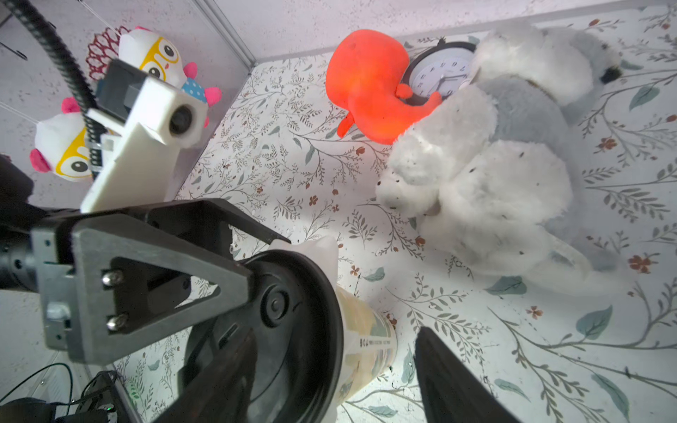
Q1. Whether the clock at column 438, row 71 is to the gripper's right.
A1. Yes.

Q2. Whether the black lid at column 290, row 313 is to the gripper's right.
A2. No.

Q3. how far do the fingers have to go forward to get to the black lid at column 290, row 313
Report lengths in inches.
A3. 0.6 in.

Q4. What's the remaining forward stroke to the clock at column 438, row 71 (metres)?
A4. 0.323 m.

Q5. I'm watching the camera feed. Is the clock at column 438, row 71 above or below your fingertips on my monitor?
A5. Above.

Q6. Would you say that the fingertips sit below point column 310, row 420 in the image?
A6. No.

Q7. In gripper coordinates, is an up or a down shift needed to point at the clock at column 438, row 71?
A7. Up.

